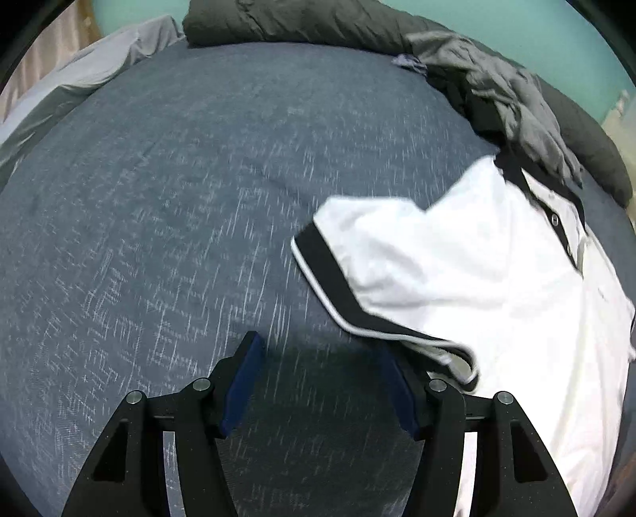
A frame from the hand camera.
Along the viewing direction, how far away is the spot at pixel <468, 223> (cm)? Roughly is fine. 16 cm
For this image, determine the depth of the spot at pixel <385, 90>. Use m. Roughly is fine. 0.29 m
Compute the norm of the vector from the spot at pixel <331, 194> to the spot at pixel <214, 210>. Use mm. 92 mm
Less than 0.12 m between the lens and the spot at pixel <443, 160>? No
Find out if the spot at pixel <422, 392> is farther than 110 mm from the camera No
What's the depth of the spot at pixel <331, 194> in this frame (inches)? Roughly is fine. 7 in
